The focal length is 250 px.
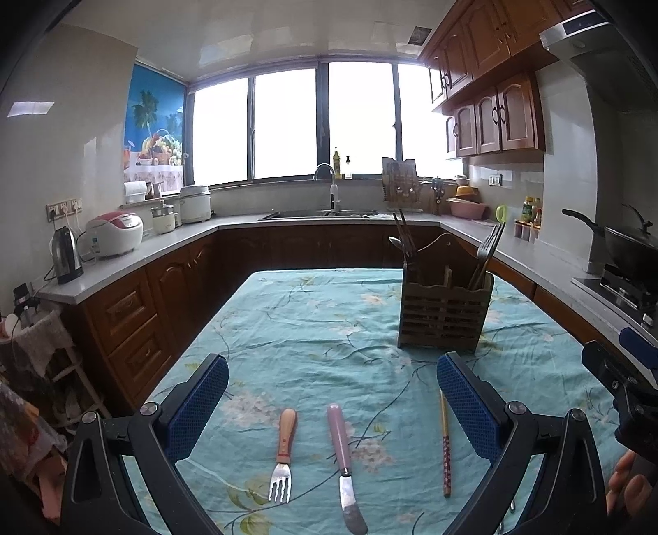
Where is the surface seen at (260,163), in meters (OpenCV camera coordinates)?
(-0.629, -1.048, 2.021)

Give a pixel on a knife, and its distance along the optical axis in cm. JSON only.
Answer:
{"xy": [344, 457], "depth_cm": 22.9}

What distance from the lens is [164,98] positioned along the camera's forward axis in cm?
146.2

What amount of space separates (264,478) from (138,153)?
224.3 cm

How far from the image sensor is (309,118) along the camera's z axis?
1.843 meters

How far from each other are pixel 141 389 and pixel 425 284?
3.821ft

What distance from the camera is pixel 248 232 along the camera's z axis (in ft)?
5.204

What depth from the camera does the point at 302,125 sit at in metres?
1.871

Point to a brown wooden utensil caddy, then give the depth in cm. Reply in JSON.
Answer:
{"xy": [444, 307], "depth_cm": 38.2}

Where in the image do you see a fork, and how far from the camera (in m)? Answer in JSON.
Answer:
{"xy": [284, 453], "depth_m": 0.231}

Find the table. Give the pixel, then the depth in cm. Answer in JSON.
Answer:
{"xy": [313, 329], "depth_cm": 48.4}

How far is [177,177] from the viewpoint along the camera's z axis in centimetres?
196.7

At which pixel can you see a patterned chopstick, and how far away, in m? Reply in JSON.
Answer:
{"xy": [445, 445], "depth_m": 0.232}

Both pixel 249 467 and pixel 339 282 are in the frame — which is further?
pixel 339 282

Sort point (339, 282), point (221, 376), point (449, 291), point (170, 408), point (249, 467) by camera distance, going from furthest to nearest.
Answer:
point (339, 282) > point (449, 291) > point (249, 467) > point (221, 376) > point (170, 408)

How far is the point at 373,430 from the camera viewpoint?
0.880 feet

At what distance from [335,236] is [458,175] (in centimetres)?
138.4

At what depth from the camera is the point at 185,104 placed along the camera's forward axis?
5.836 feet

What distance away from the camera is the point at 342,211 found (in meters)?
1.948

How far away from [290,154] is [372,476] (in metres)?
2.228

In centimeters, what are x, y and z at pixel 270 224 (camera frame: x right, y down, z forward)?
(-38.6, -37.0, 155.8)

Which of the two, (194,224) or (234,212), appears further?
(234,212)
